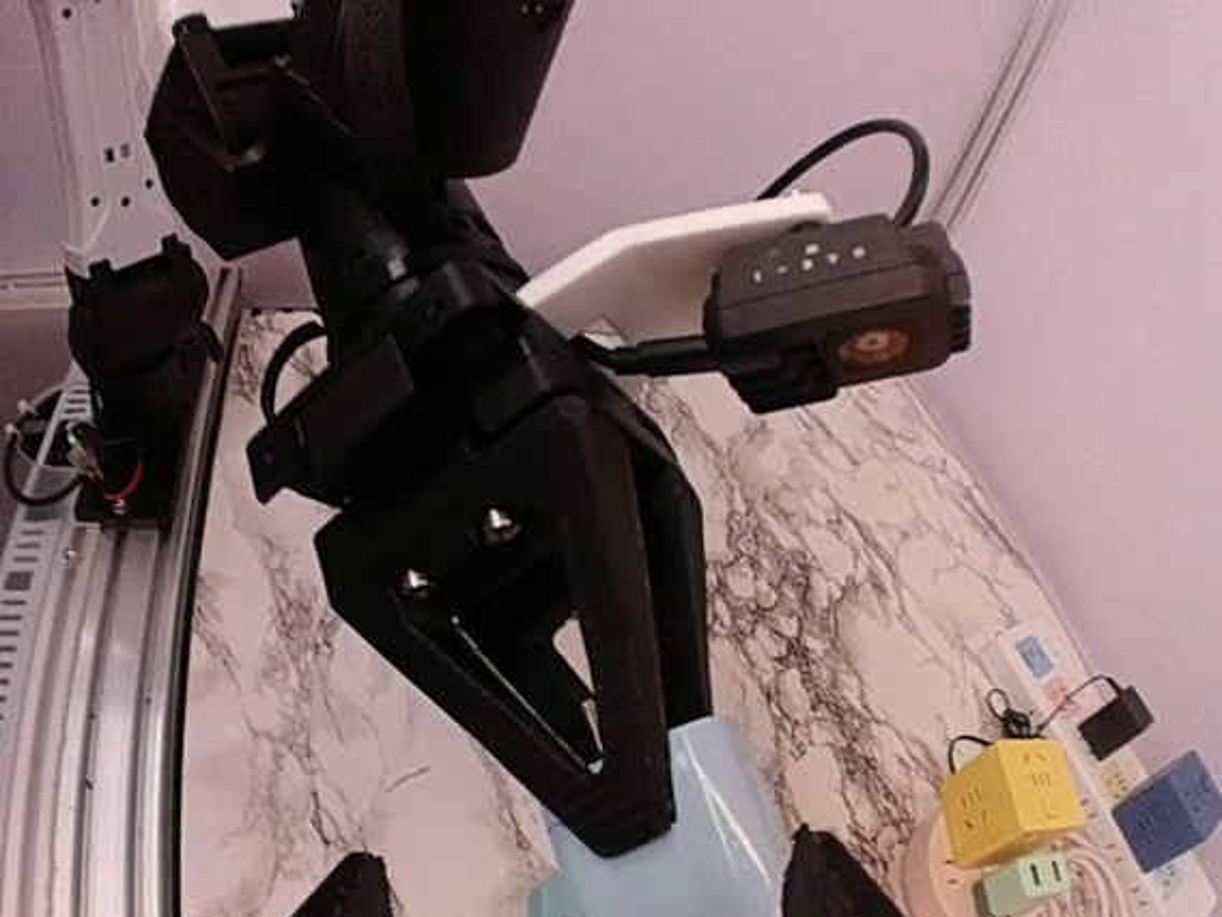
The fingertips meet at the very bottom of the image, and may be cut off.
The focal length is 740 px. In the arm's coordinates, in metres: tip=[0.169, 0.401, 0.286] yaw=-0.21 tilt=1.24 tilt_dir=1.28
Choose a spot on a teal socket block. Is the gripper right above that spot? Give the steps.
Teal socket block: at (1027, 883)
Where the gripper would land: below the picture
Error right in the picture ≈ 0.305 m
Error up in the picture ≈ 0.049 m
Picture right, in the arm's axes = (cos(yaw), sin(yaw)) = (cos(-0.21), sin(-0.21)) = (0.978, -0.208)
Picture up, in the arm's axes = (-sin(yaw), cos(yaw)) = (0.208, 0.978)
Move = error right × picture right + error up × picture up = 0.305 × (0.978, -0.208) + 0.049 × (0.208, 0.978) = (0.308, -0.016) m
Target = tip + move = (0.169, 0.401) + (0.308, -0.016) = (0.477, 0.385) m
Length of the move = √(0.308² + (-0.016)²) = 0.308 m
Lined up (within 0.02 m)? 0.308 ≥ 0.02, so no
